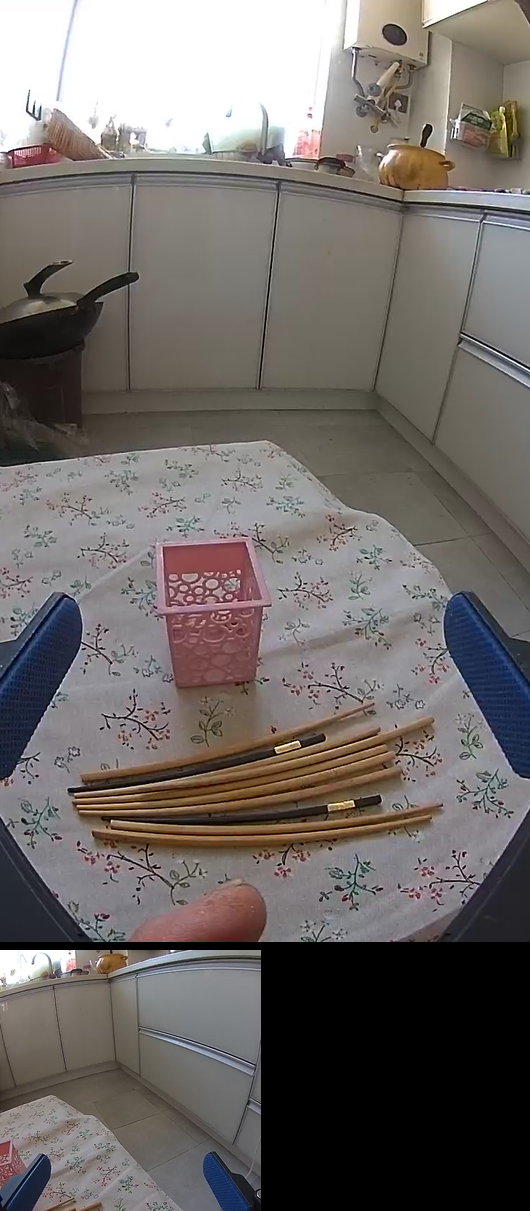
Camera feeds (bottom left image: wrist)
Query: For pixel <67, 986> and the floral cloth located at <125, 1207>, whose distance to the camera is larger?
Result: pixel <67, 986>
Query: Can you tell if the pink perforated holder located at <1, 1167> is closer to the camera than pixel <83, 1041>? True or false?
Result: True
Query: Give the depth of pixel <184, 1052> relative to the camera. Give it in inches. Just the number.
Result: 30.6
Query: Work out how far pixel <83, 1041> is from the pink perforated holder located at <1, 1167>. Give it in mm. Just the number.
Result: 1170
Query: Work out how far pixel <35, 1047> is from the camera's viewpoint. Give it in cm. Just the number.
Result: 117.8
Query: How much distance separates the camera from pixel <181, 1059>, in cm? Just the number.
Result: 80.8
